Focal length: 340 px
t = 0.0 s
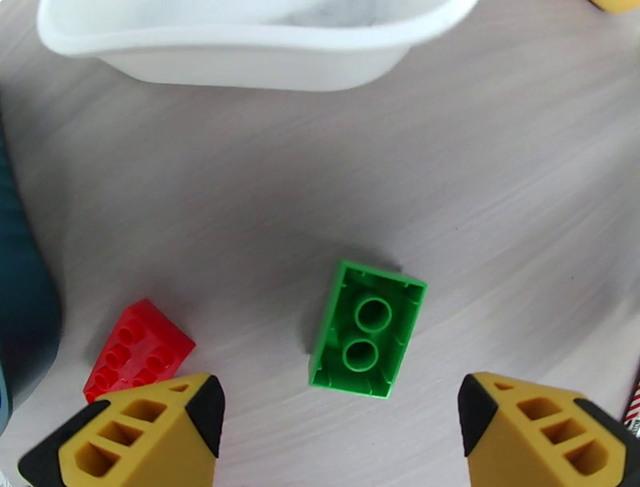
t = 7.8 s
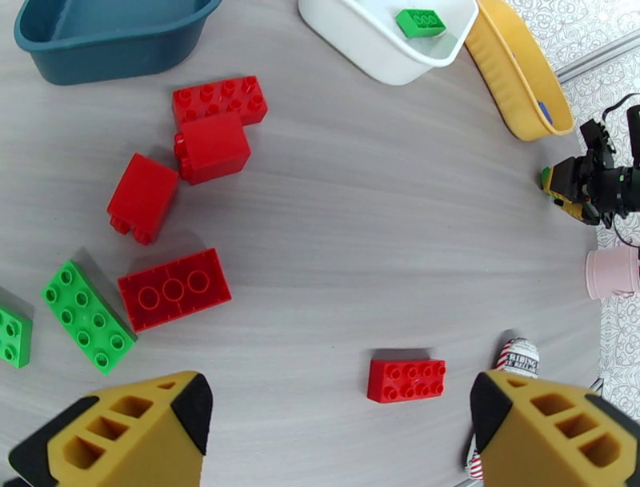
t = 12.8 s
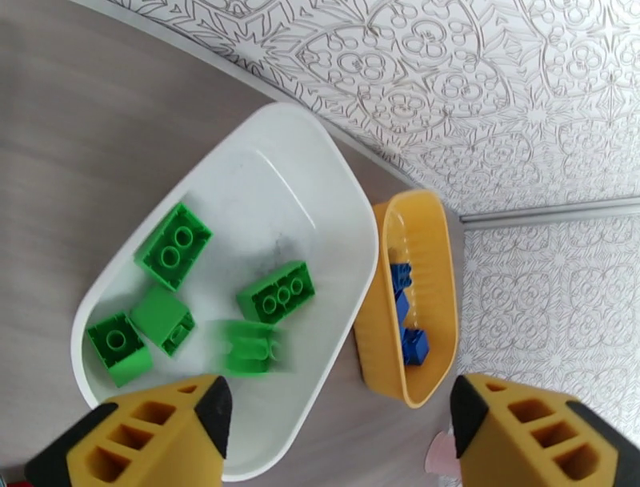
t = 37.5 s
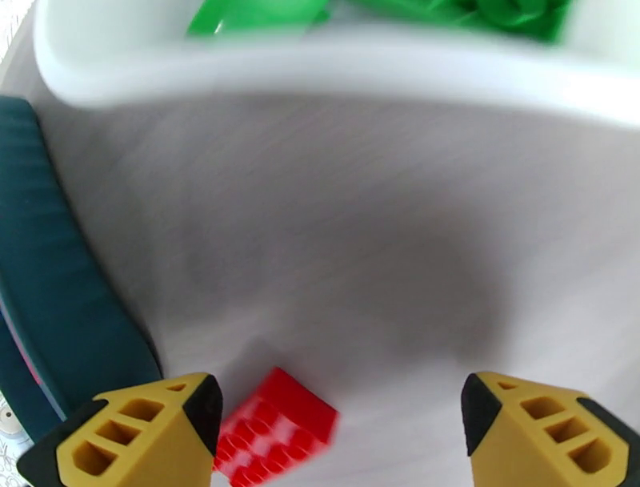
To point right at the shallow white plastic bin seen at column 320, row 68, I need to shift 0.5 cm to the left and 8.7 cm up.
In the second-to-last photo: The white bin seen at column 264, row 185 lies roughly 21.3 cm from the fingertips.
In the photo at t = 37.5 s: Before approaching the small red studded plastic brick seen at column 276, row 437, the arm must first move 2.0 cm to the left and 1.8 cm down.
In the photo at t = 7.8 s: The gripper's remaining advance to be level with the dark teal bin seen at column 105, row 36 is 10.7 cm.
